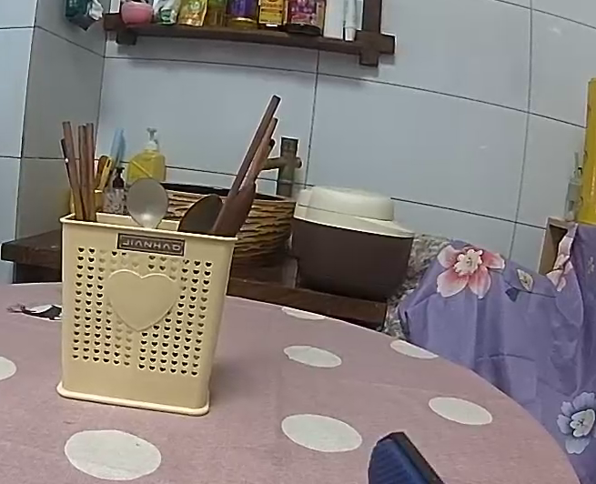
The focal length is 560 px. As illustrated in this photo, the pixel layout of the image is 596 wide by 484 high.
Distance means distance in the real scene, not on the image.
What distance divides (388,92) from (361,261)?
25.08 inches

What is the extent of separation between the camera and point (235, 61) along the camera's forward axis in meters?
1.47

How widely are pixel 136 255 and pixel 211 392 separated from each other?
16.5 cm

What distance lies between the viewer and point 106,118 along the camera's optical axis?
1492mm

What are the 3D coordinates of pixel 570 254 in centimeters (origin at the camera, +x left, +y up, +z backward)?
(-66.8, -1.7, -123.7)

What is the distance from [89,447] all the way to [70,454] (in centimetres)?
1.8

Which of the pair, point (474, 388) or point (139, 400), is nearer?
point (139, 400)

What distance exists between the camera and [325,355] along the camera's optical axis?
0.68 meters

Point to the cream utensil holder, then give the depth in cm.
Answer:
[147,330], 44.3 cm

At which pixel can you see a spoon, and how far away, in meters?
(147,203), 0.462 meters

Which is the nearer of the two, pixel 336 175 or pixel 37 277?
pixel 37 277

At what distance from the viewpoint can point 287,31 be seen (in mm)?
1359

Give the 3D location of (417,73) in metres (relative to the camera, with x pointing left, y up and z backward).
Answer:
(-0.340, 0.450, -1.451)

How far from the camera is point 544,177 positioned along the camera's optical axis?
1468 millimetres

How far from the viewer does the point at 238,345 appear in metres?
0.67

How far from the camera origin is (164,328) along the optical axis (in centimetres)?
44.5

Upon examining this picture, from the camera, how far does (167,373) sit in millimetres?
452

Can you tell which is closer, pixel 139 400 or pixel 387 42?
pixel 139 400

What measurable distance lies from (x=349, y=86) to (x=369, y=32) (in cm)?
15.9
